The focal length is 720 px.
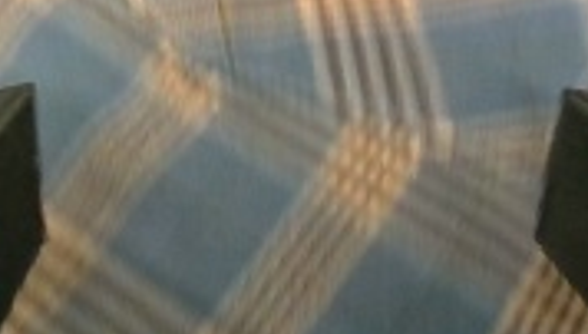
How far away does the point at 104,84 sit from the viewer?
117 mm

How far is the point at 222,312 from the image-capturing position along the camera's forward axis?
10.9 cm

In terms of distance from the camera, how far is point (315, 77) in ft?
0.393

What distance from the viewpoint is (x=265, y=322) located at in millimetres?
109

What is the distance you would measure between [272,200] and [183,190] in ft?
0.046

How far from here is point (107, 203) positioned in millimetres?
112

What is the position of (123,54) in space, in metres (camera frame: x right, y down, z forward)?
(-0.029, -0.019, 0.119)

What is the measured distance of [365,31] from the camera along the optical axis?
12.3 cm

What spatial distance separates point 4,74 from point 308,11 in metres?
0.053

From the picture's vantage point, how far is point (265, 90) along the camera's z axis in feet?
0.388

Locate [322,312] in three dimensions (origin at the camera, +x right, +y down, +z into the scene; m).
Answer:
(0.004, 0.021, 0.109)

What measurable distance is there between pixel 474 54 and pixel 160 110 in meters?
0.053

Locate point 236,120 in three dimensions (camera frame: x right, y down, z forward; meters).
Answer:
(-0.010, -0.008, 0.117)

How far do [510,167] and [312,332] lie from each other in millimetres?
41

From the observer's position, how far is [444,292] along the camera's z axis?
4.37 inches

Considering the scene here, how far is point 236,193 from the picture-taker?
113mm

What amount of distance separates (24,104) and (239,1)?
4.8 cm
